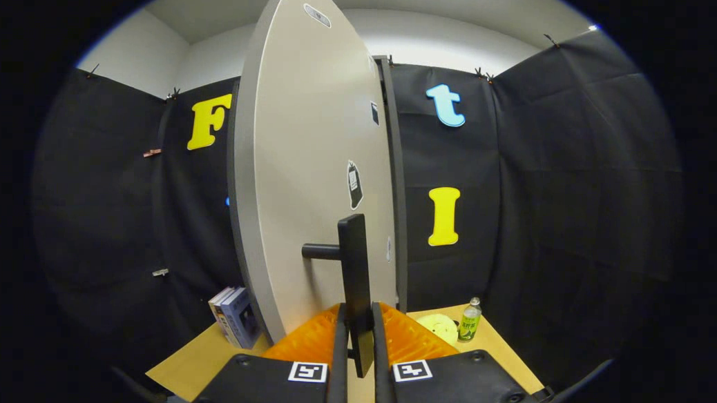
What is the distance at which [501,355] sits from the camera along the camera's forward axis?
432 millimetres

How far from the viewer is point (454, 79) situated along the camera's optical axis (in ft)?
3.236

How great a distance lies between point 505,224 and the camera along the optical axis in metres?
0.995

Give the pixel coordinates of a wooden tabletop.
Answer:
[202, 365]

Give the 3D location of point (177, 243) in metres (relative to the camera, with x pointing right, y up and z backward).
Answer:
(-0.854, -0.217, -0.802)

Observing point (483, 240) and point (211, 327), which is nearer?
point (211, 327)

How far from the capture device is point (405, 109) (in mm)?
975

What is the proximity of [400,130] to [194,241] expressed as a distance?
1.109m

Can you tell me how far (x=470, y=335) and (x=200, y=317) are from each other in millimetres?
1243

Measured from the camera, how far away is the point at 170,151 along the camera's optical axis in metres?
0.808

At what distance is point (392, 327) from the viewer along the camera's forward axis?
0.101 meters

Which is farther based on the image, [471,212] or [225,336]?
[471,212]

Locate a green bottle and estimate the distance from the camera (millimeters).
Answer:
[469, 320], 577 millimeters

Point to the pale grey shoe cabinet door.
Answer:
(311, 179)

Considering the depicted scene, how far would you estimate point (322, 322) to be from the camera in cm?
10.8

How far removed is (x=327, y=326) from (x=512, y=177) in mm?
1173

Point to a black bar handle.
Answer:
[354, 261]

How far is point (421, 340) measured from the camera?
8.2cm

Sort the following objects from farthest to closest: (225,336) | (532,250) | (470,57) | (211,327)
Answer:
(470,57)
(532,250)
(211,327)
(225,336)

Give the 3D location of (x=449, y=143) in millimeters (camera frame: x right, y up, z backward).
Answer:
(435, 321, -997)

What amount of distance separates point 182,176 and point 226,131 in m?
0.322
